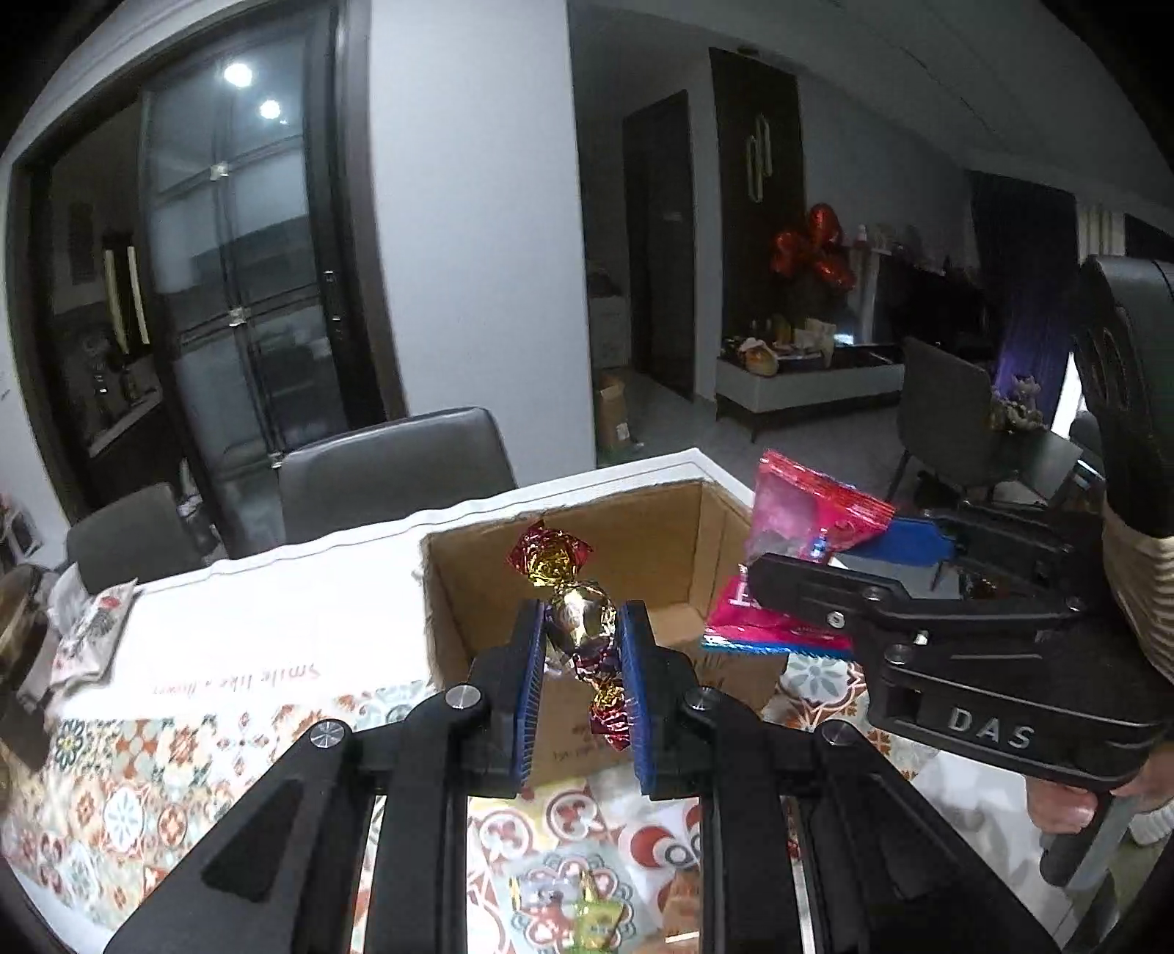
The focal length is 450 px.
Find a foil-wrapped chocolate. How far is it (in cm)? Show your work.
Pixel: (580, 614)
Edge pixels: (554, 647), (616, 617)
Span in pixels = √((616 − 554)² + (647 − 617)²) = 69 px
True span ≈ 1.9 cm
Depth = focal length × true span ÷ span in pixels = 450 × 1.9 ÷ 69 = 12.4 cm
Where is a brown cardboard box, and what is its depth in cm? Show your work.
Pixel: (613, 432)
Edge pixels: (605, 372), (615, 448)
Span in pixels = √((615 − 605)² + (448 − 372)²) = 77 px
True span ≈ 27.4 cm
Depth = focal length × true span ÷ span in pixels = 450 × 27.4 ÷ 77 = 160.1 cm
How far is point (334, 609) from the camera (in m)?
0.459
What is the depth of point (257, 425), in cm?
120.1
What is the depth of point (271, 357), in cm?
111.7
